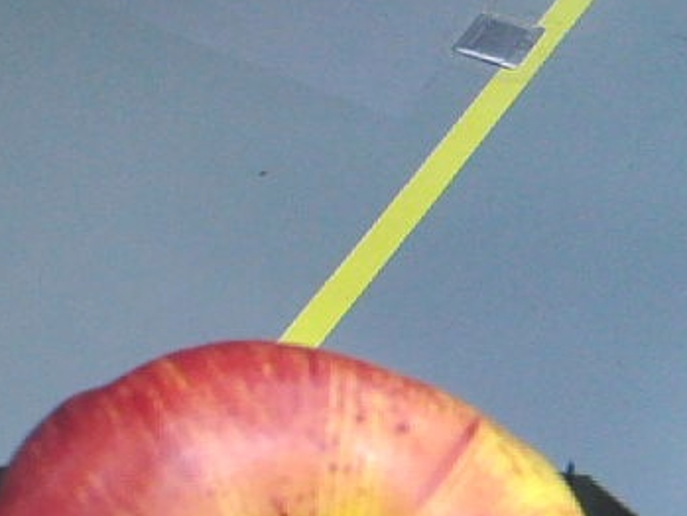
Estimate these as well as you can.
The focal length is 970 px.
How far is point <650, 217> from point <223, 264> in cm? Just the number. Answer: 62
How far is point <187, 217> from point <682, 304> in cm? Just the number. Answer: 72
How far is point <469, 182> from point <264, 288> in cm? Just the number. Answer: 36
